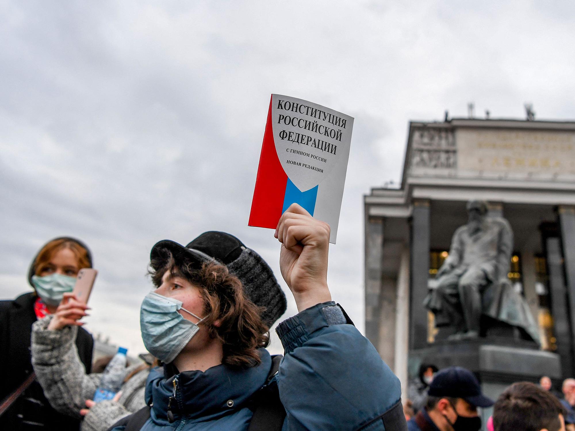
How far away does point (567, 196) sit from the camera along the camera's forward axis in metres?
22.7

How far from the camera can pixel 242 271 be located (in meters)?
2.32

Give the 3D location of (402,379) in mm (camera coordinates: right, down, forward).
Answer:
(6080, 8697, 27219)

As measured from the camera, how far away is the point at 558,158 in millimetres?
23656

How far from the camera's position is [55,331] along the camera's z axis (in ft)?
9.87

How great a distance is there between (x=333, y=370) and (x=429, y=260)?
24.1 metres

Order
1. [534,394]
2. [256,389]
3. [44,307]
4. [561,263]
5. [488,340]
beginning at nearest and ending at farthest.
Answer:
[256,389], [534,394], [44,307], [488,340], [561,263]

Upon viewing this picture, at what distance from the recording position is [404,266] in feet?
94.0

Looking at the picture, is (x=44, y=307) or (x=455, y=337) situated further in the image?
(x=455, y=337)

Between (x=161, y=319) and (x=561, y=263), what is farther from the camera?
(x=561, y=263)

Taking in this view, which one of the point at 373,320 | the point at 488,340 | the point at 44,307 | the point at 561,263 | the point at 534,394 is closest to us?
the point at 534,394

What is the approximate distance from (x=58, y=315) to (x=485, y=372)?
382 inches

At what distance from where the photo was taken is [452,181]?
23219 mm

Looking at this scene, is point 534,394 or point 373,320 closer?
point 534,394

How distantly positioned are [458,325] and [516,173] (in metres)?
12.5

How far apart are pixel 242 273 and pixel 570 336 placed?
21024 millimetres

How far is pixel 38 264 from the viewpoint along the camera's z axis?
3838mm

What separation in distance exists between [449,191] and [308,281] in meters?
22.8

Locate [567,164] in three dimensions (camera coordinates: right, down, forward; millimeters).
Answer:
(12795, -2335, 23531)

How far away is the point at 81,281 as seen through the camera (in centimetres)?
336

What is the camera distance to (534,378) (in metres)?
10.7

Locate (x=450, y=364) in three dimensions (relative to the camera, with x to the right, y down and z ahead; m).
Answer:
(4.03, 3.71, 12.76)

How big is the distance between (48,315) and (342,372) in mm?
2287
